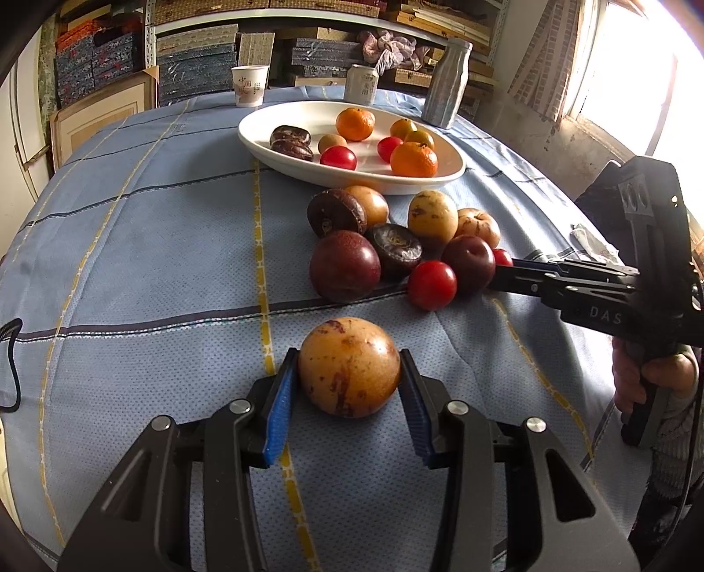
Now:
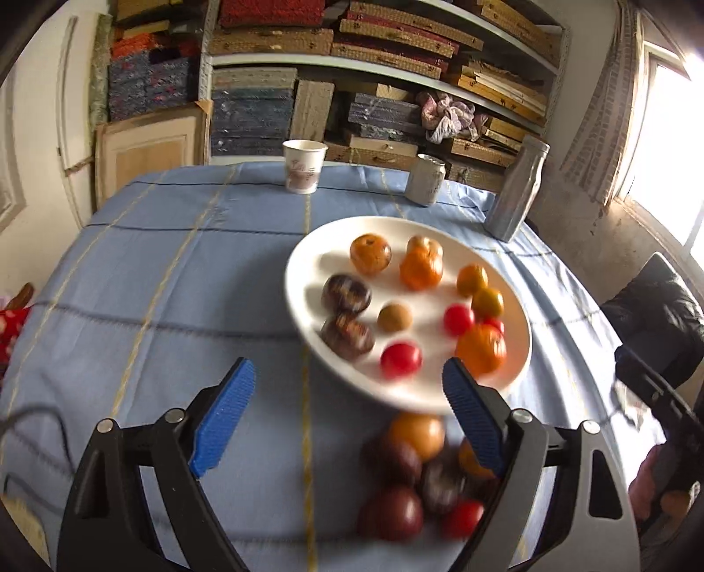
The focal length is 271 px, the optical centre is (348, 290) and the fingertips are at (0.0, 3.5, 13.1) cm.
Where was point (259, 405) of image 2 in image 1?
[215, 213]
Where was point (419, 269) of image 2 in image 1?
[351, 119]
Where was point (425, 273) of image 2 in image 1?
[357, 122]
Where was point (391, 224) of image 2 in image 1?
[328, 105]
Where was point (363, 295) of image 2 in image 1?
[303, 135]
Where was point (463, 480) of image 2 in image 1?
[418, 245]
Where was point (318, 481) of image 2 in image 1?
[270, 251]
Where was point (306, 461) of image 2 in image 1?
[258, 240]
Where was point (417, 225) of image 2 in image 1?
[351, 104]
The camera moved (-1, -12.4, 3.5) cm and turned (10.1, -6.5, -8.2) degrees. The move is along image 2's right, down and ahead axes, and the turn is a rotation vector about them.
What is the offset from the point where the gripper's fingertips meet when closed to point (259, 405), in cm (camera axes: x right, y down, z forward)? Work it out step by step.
Same point in image 1: (215, 213)
Lens distortion: too large to triangulate
Depth ~ 17.8 cm
Right of the camera ~ -6.5 cm
Down from the camera ~ 8.4 cm
Offset = (right, down, depth) - fingertips = (-6.5, 8.4, 17.8) - (0.0, 3.5, 13.1) = (-6.5, 4.9, 4.7) cm
Between the fingers? no
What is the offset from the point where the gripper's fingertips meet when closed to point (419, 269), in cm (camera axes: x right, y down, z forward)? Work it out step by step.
Same point in image 1: (351, 119)
Lens distortion: too large to triangulate
Depth ~ 26.7 cm
Right of the camera ~ 7.2 cm
Down from the camera ~ -2.1 cm
Offset = (right, down, depth) - fingertips = (7.2, -2.1, 26.7) - (0.0, 3.5, 13.1) = (7.2, -5.6, 13.6) cm
Between the fingers? no
